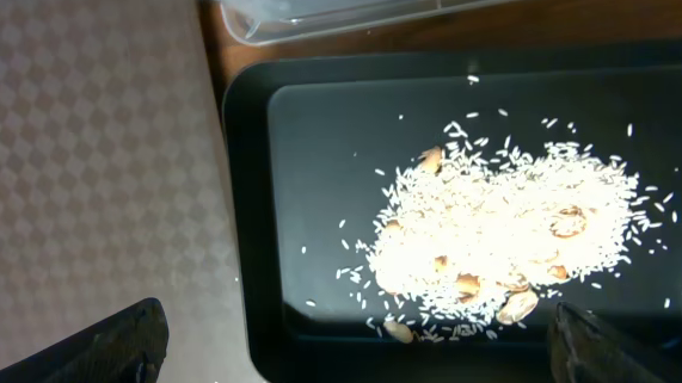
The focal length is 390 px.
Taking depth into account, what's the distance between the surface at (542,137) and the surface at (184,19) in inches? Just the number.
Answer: 8.7
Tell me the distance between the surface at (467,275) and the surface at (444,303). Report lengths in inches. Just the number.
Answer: 1.0
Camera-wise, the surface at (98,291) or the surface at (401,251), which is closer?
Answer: surface at (401,251)
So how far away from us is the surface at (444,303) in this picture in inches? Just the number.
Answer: 9.5
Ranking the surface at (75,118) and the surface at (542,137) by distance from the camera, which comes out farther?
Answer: surface at (75,118)
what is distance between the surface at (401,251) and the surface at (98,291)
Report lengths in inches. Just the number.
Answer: 8.6
